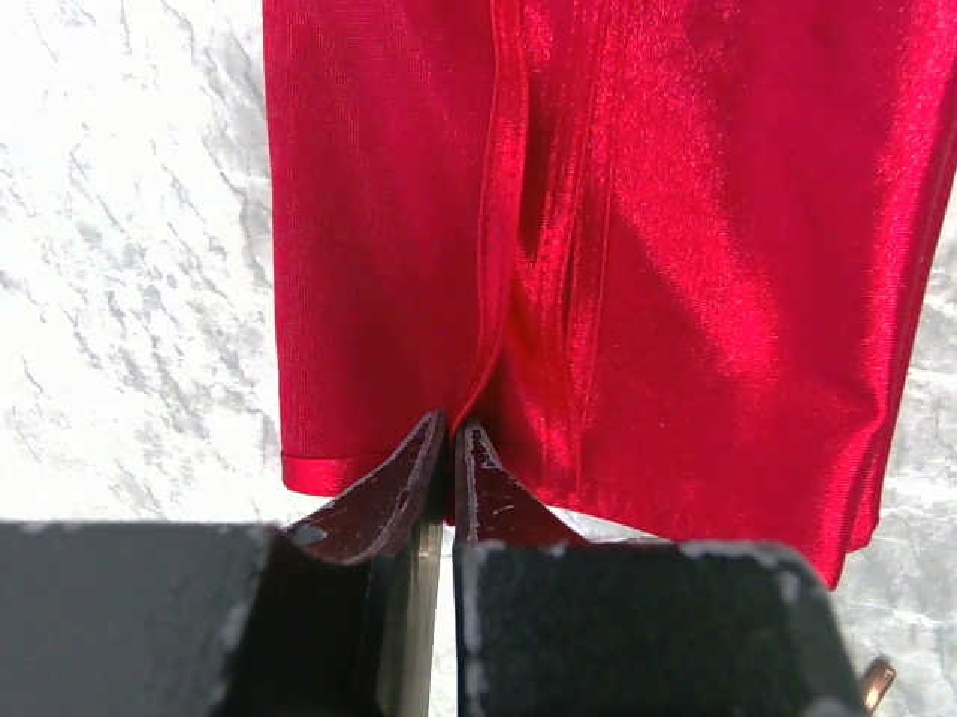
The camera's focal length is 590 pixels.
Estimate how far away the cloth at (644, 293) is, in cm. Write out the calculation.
True size ~ 15.1 cm
Edges: (275, 293), (921, 293)
Apparent size = 921 - 275 = 646 px
Depth = focal length * true size / apparent size = 590 * 15.1 / 646 = 13.8 cm
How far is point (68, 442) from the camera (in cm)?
18.0
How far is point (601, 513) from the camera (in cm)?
15.1
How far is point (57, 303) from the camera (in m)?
0.17
